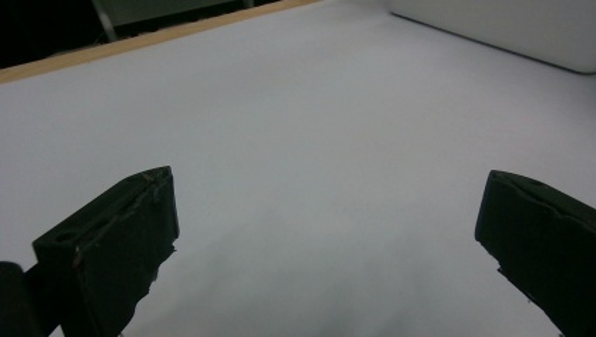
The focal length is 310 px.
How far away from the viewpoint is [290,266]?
0.17m

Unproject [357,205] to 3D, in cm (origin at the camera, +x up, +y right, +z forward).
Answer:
(-2.4, 3.8, 19.7)

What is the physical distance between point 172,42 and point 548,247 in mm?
415

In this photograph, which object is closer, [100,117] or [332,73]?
[100,117]

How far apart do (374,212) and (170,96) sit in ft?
0.72

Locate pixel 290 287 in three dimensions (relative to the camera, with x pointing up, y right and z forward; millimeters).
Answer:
(-62, -4, 160)

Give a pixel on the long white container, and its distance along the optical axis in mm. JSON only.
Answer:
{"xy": [506, 27], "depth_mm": 336}

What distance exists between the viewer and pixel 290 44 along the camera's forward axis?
1.224ft

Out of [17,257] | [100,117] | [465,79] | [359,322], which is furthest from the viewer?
[465,79]

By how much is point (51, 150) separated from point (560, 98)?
443 millimetres

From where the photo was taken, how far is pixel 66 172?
0.22m

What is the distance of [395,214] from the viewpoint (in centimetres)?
19.3

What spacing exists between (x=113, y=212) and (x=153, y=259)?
0.72 inches

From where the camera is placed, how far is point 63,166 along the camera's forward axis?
0.22 metres

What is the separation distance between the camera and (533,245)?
72 mm

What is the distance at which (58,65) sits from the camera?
14.02 inches

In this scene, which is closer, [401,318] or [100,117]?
[401,318]

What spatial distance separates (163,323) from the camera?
0.15 meters
